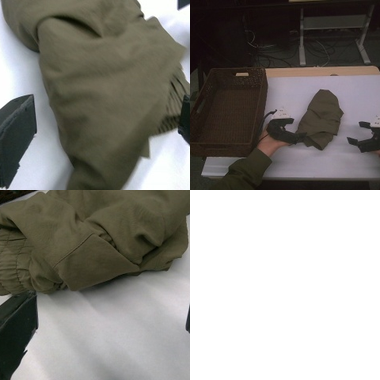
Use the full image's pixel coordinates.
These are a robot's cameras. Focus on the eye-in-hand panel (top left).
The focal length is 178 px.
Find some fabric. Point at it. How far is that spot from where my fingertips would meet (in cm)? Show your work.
Where the fingertips would meet: pixel (107, 103), depth ~ 11.4 cm
Fabric: pixel (107, 83), depth ~ 12.2 cm
Ahead = object depth - fingertip depth = 12.2 - 11.4 = 0.8 cm
Right of the fingertips ~ 0.1 cm
Down from the fingertips ~ -1.3 cm
Total distance = sqrt(ahead**2 + right**2 + down**2) = sqrt(0.8**2 + 0.1**2 + (-1.3)**2) = 1.5 cm
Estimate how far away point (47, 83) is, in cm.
13.3
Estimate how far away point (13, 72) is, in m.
0.192
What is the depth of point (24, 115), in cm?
8.3
